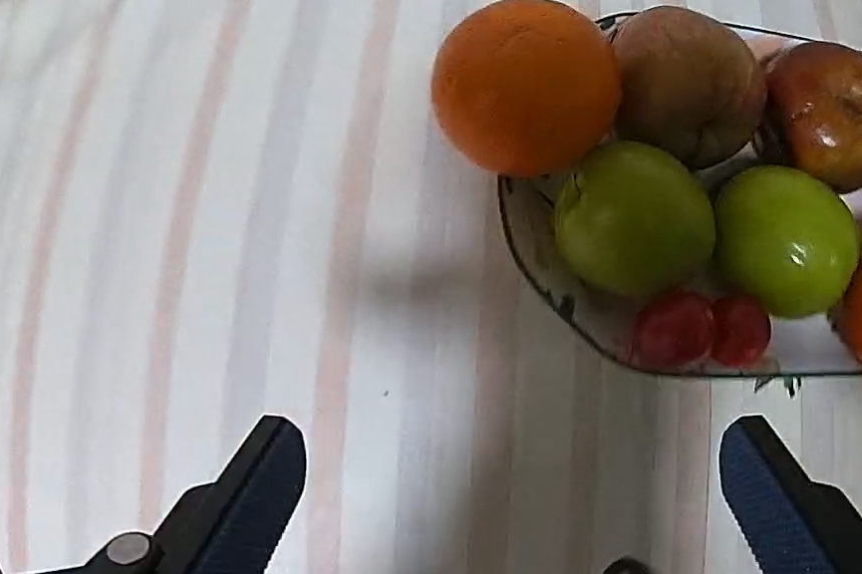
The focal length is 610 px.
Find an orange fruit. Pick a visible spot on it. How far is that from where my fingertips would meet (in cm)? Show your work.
Where the fingertips would meet: pixel (507, 415), depth ≈ 13.1 cm
Orange fruit: pixel (524, 74), depth ≈ 17.6 cm
Forward = object depth − fingertip depth = 17.6 − 13.1 = 4.5 cm
Right of the fingertips ≈ 0.5 cm
Down from the fingertips ≈ -8.9 cm
Straight-line distance = √(forward² + right² + down²) = √(4.5² + 0.5² + (-8.9)²) = 10.0 cm
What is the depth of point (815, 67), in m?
0.207
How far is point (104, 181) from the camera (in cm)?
23.8
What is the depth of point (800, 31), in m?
0.283
